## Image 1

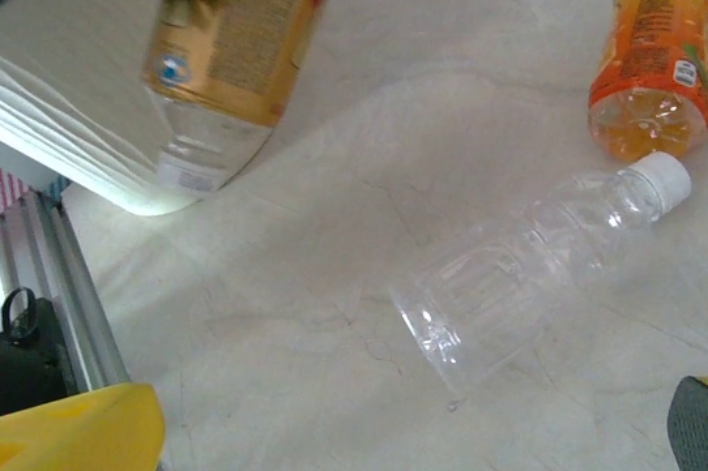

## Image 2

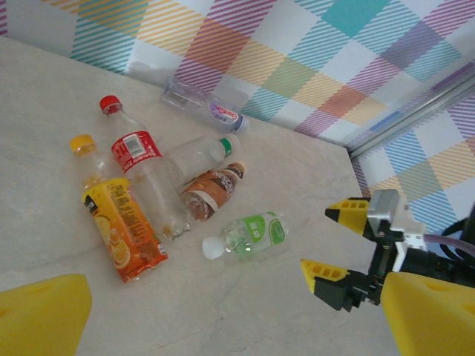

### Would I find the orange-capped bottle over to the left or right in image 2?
Left.

